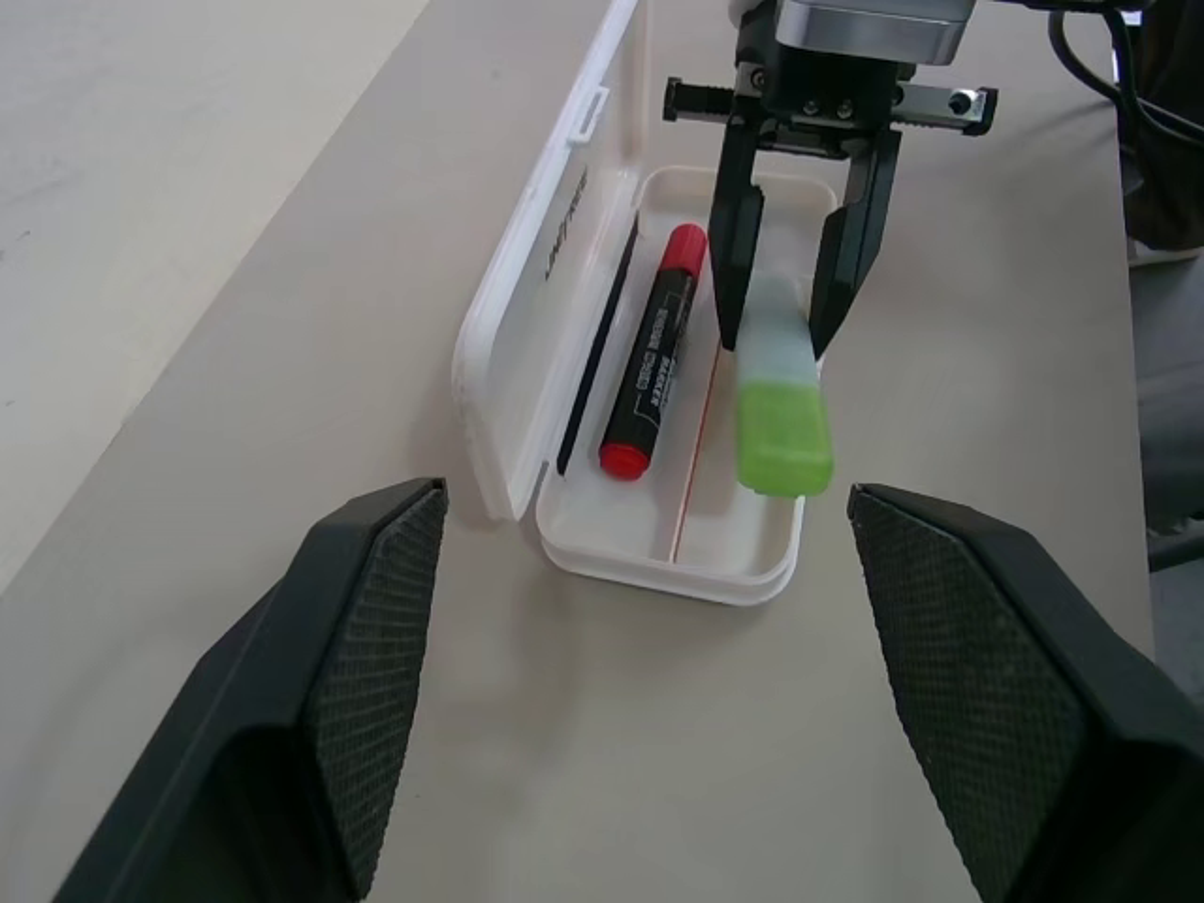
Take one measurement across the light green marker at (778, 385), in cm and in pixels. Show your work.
Physical span ≈ 2.2 cm
Edges: (738, 387), (819, 385)
Apparent span = √((819 − 738)² + (387 − 385)²) = 81 px
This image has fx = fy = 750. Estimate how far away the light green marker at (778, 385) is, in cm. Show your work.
Distance from the camera = focal length × physical span ÷ apparent span = 750 × 2.2 ÷ 81 = 20.4 cm
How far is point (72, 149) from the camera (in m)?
0.41
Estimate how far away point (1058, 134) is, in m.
0.33
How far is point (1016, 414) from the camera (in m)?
0.25
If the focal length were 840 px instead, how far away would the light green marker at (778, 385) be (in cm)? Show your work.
Distance from the camera = focal length × physical span ÷ apparent span = 840 × 2.2 ÷ 81 = 22.8 cm
